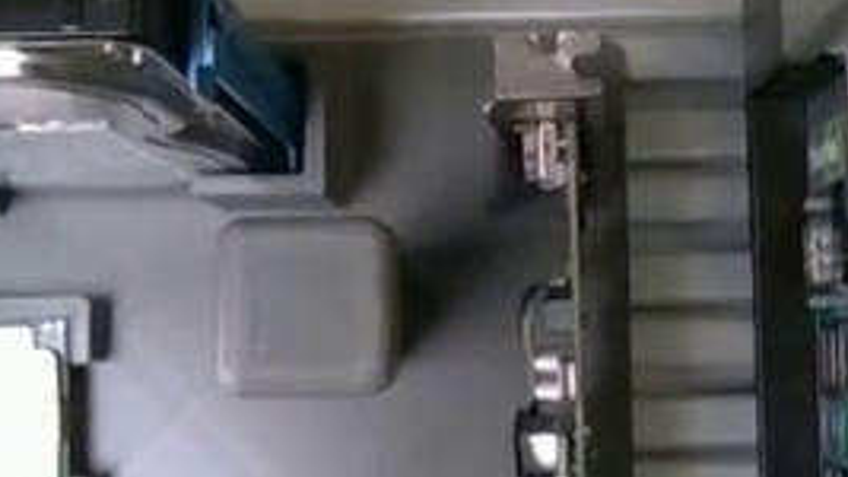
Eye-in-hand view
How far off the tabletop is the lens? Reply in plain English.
The camera is 34.8 centimeters above the tabletop.
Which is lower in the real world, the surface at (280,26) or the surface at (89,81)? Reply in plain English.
Of the surface at (280,26) and the surface at (89,81), the surface at (280,26) is lower.
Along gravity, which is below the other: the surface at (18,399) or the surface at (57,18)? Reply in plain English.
The one that's lower is the surface at (18,399).
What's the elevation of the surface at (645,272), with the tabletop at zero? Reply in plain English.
Measured up from the tabletop, the surface at (645,272) is at 0.0 centimeters.
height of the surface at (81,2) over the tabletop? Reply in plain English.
Measured up from the tabletop, the surface at (81,2) is at 15.5 centimeters.
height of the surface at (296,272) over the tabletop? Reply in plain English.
Relative to the tabletop, the height of the surface at (296,272) is 14.6 centimeters.
